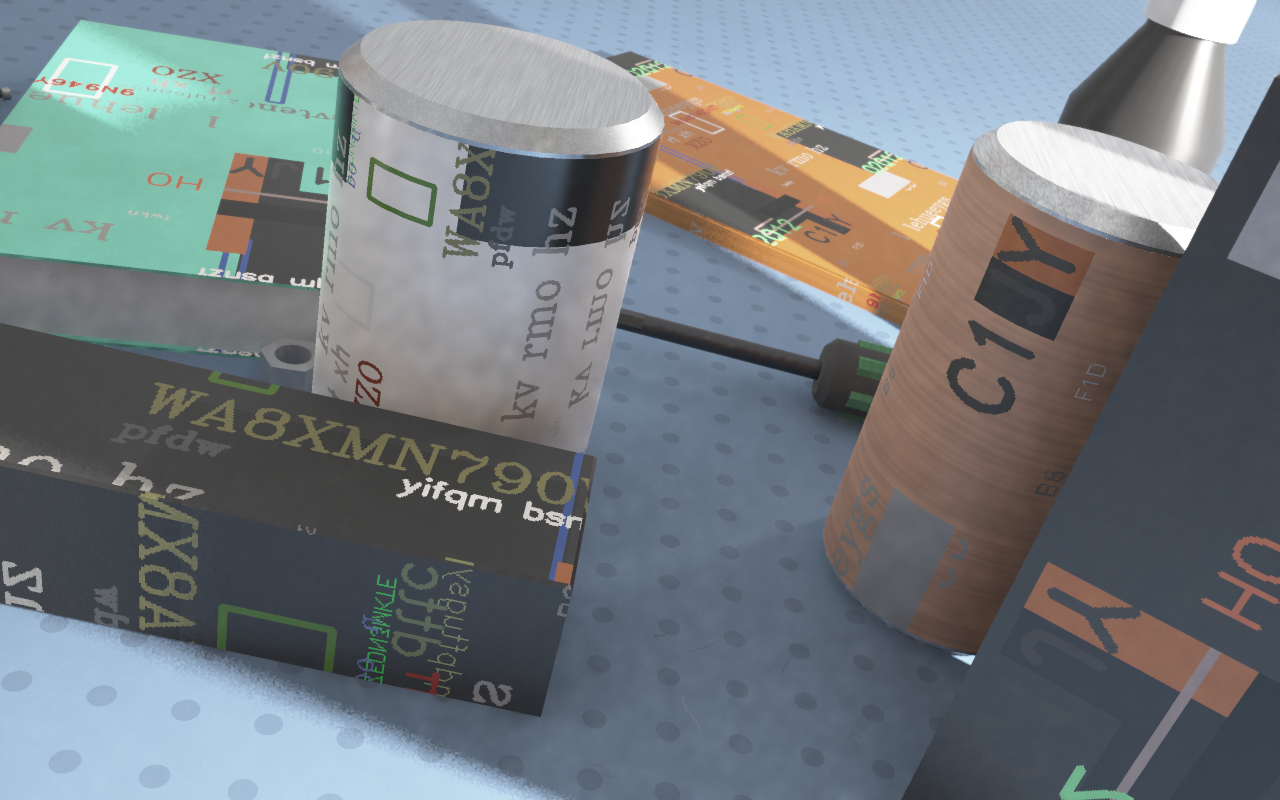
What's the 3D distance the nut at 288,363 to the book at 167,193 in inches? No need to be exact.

3 inches

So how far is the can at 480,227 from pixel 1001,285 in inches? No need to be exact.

4 inches

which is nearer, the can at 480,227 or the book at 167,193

The can

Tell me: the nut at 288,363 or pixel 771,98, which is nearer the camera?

The nut at 288,363

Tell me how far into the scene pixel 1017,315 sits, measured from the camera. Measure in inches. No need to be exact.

10 inches

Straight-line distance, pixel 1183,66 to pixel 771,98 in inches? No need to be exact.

13 inches

